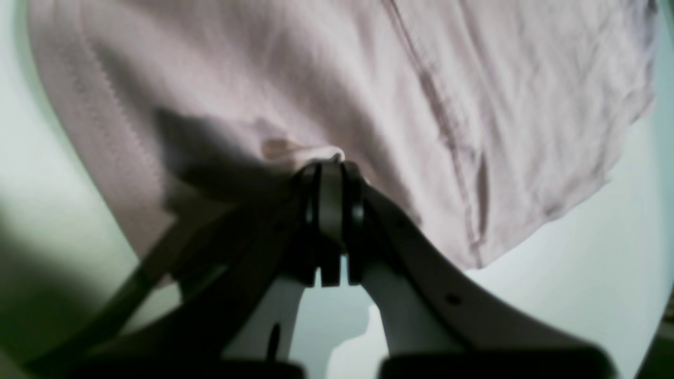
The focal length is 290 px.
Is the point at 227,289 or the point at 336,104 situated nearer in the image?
the point at 227,289

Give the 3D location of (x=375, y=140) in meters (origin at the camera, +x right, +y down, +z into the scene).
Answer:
(0.019, -0.025, 0.149)

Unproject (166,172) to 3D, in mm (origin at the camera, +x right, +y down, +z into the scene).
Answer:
(-69, -7, 115)

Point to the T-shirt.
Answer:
[421,79]

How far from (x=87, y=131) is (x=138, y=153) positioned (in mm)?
16

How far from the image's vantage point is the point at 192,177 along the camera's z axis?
0.119 m

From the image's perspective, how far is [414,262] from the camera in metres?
0.067

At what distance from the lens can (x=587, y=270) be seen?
276mm

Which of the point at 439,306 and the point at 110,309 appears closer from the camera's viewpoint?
the point at 439,306

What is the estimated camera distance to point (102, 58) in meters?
0.099

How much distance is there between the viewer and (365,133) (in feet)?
0.483

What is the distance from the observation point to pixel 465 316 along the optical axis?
5.3cm

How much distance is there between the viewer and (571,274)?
0.870 ft

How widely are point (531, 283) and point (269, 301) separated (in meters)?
0.257

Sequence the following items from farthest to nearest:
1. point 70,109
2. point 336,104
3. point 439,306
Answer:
point 336,104, point 70,109, point 439,306

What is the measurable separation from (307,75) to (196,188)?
6.9 centimetres

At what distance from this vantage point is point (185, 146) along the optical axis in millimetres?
115

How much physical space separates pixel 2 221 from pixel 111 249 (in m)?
0.031
